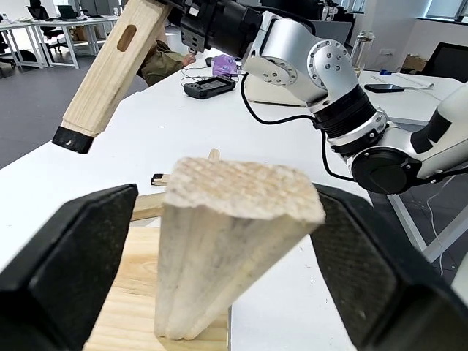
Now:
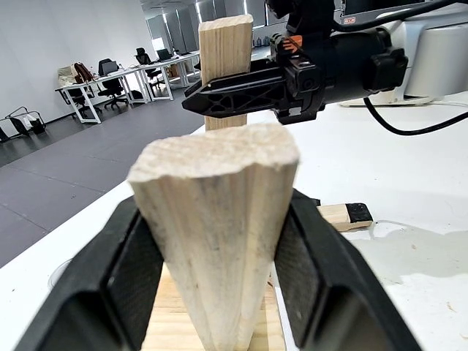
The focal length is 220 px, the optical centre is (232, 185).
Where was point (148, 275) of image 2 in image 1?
on the gripper
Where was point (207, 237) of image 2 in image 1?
moved
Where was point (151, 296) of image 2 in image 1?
on the gripper
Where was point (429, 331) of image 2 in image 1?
[294, 275]
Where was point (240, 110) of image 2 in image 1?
moved
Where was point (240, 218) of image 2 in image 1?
moved
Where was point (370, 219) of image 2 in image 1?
hidden
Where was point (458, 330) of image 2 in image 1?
[311, 273]
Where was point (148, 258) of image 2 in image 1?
on the gripper
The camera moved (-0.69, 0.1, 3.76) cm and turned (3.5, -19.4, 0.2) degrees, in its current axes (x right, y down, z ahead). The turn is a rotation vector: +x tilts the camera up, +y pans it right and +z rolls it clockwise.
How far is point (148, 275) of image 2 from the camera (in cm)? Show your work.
Same point in image 1: it moves with the camera, so can't triangulate
Depth ≈ 7.1 cm
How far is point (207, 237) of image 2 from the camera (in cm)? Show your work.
Same point in image 1: it moved, so can't triangulate
Depth ≈ 6.9 cm
